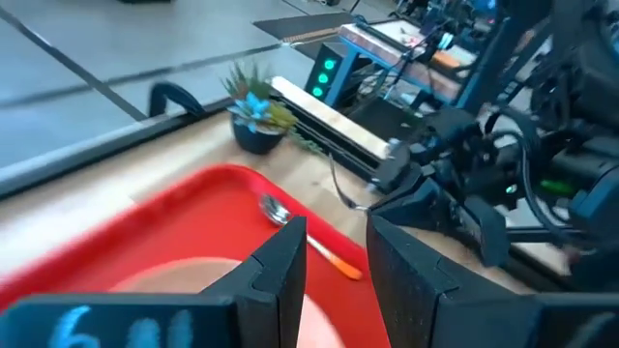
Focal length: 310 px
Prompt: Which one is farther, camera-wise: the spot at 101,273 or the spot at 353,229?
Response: spot at 353,229

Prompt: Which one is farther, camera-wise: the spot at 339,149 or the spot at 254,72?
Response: spot at 339,149

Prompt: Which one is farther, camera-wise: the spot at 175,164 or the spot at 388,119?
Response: spot at 388,119

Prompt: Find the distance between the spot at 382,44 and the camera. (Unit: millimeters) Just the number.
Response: 1499

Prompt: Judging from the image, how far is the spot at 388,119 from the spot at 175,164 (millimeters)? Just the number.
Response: 1945

